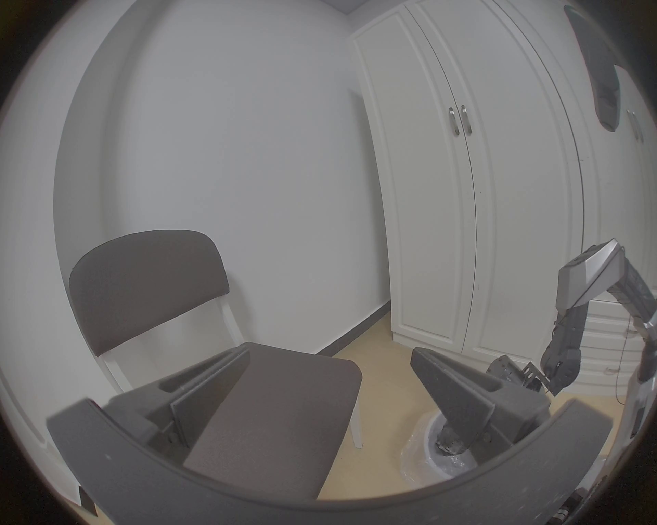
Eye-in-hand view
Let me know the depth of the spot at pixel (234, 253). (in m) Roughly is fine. 0.59 meters
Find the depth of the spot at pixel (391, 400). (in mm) 613 millimeters
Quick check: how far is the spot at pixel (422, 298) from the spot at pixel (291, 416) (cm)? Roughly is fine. 73 centimeters
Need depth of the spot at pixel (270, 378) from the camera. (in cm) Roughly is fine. 34 centimeters
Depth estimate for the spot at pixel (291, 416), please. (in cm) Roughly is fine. 24 centimeters
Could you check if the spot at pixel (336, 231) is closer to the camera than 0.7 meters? No
